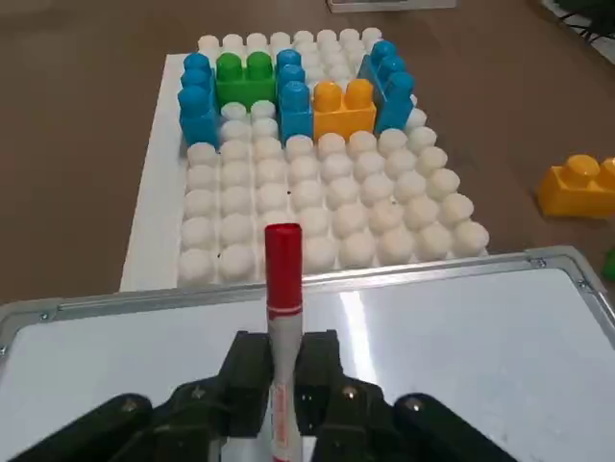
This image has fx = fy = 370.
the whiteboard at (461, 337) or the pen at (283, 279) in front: pen
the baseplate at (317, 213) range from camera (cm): 31
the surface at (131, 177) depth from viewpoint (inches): 14
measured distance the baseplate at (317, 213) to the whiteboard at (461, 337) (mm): 144
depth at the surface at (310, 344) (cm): 13
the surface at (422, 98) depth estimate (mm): 477
